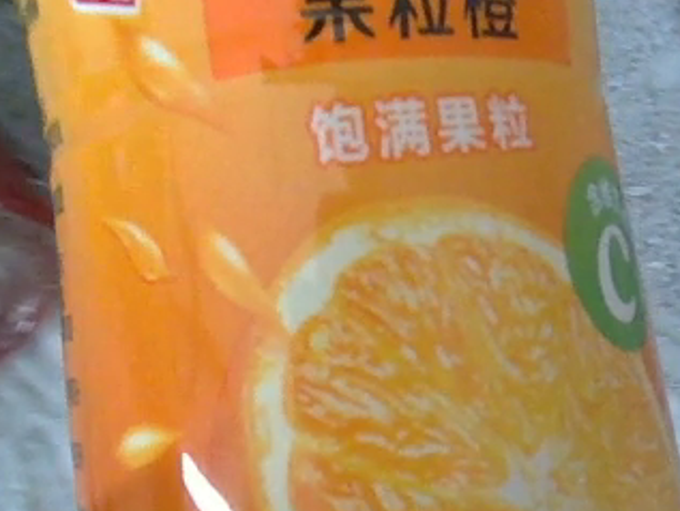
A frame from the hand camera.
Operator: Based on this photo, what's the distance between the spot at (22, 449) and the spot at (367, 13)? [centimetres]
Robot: Somewhere around 25.0 centimeters.
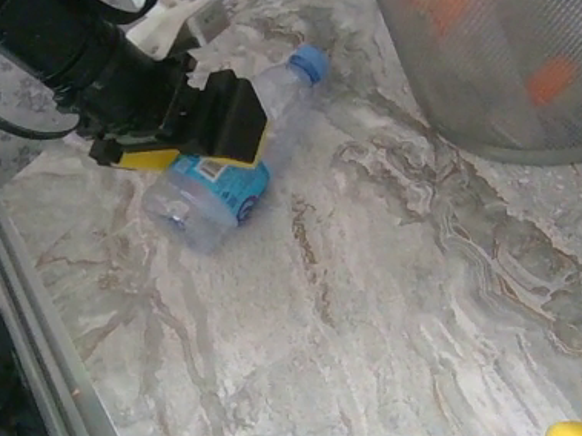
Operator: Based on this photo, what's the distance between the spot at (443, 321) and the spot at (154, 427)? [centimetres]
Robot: Somewhere around 21.0 centimeters.
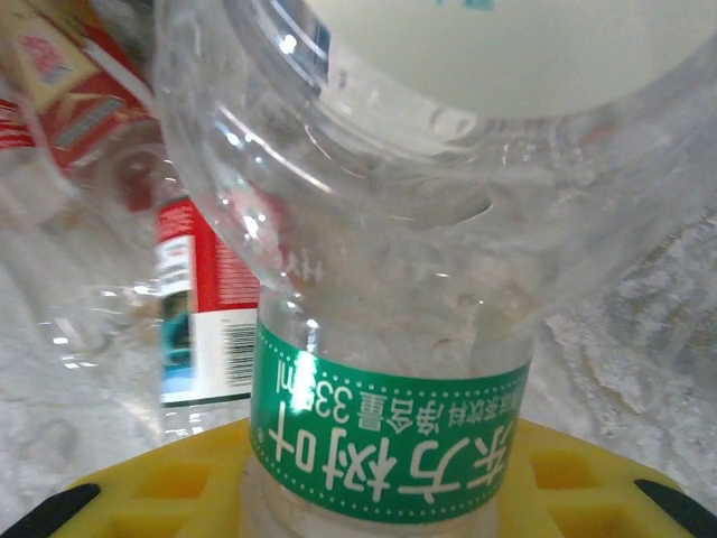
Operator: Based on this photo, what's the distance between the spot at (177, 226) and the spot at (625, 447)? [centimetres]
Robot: Somewhere around 23.4 centimeters.
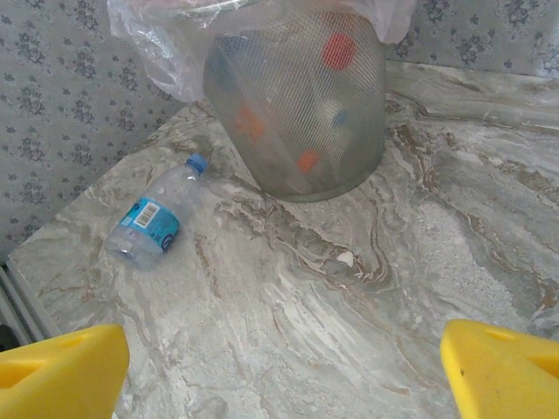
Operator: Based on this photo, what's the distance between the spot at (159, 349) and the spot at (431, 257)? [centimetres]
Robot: Somewhere around 33.4 centimeters.
